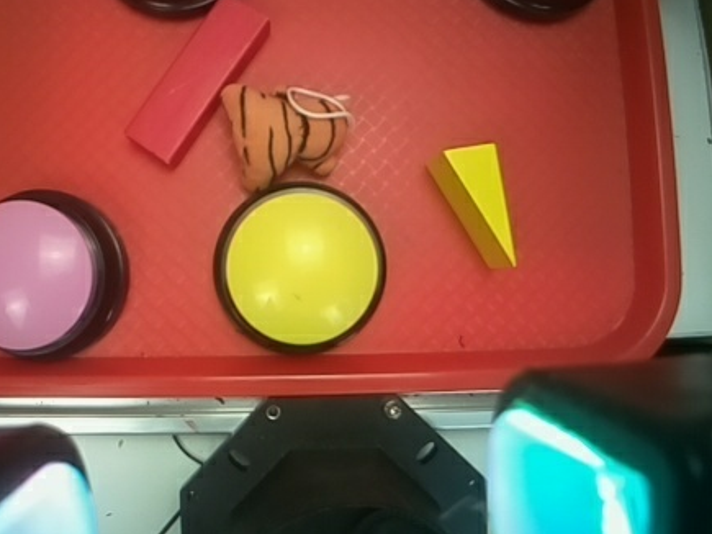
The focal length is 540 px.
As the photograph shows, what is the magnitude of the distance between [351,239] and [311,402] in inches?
3.32

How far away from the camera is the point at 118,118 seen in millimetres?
270

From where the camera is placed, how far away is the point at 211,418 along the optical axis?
273 millimetres

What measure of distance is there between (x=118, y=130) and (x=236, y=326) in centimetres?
12.1

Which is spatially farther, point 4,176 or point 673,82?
point 673,82

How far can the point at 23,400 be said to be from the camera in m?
0.260

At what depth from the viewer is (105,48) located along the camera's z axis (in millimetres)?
270

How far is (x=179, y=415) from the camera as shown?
27.1cm

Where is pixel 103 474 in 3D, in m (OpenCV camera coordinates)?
(-0.129, 0.108, 0.264)

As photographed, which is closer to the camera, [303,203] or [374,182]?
[303,203]

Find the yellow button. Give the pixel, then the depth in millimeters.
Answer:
(300, 267), 246 millimeters

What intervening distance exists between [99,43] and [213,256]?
0.427ft

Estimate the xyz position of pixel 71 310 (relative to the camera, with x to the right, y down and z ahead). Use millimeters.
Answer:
(-129, 20, 233)

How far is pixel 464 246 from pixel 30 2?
269 millimetres

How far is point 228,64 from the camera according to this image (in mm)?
267

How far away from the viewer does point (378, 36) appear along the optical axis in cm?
29.2

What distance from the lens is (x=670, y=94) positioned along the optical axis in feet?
1.045
